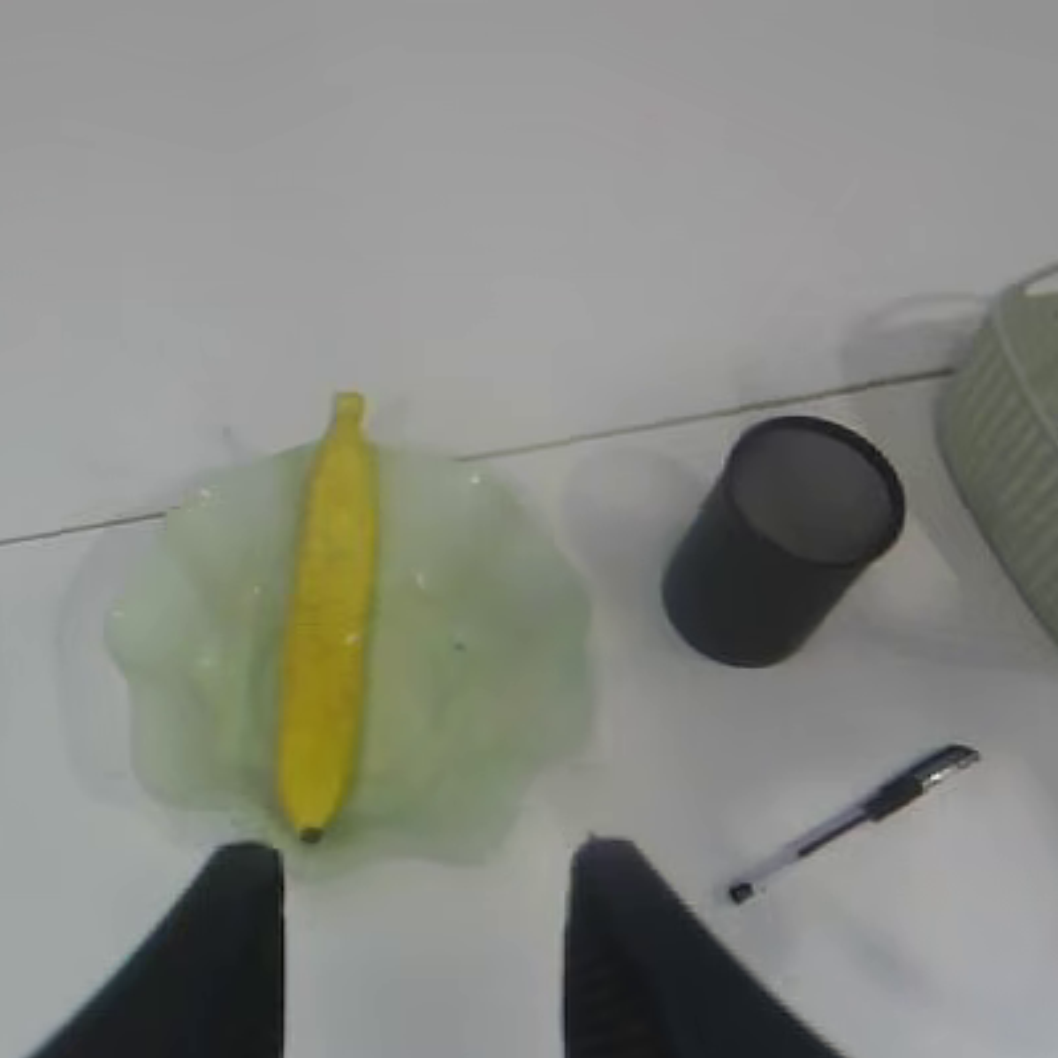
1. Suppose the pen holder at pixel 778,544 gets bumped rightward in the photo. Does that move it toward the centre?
no
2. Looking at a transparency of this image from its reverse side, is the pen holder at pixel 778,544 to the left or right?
left
